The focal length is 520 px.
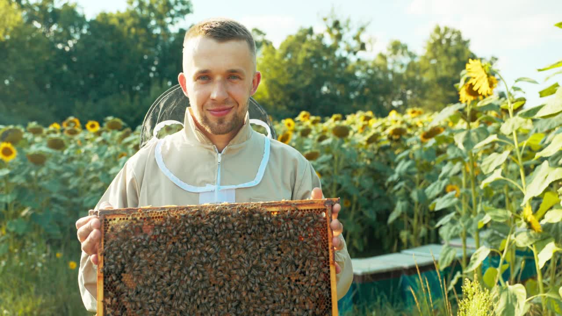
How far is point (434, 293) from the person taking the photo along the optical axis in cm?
513

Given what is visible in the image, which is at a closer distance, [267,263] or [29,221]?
[267,263]

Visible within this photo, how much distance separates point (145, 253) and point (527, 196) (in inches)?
90.0

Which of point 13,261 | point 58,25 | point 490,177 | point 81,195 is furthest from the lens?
point 58,25

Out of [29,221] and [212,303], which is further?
[29,221]

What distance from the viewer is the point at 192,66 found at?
2.33 meters

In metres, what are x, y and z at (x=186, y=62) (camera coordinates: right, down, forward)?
(-0.43, -0.44, 2.39)

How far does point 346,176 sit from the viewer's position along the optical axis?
6.70 metres

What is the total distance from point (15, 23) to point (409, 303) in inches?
1710

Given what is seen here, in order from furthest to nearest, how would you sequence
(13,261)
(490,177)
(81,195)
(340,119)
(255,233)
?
(340,119), (81,195), (13,261), (490,177), (255,233)

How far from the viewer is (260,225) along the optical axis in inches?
77.7

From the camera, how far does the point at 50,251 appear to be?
6.12 m

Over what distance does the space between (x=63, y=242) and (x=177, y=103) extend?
4.16 metres

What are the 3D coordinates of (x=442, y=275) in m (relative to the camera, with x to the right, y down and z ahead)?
(1.56, 1.13, 5.04)

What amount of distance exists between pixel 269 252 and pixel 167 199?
25.5 inches

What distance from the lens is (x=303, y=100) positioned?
43.3 meters

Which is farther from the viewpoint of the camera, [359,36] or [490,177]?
[359,36]

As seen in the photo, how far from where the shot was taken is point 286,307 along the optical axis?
1.99 metres

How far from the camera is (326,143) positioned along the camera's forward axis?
672 cm

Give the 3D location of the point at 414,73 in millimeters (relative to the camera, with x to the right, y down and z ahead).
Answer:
(14461, -9189, 56406)

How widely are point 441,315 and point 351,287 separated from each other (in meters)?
0.84

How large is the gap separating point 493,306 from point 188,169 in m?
2.31

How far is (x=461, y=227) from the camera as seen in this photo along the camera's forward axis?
14.3 ft
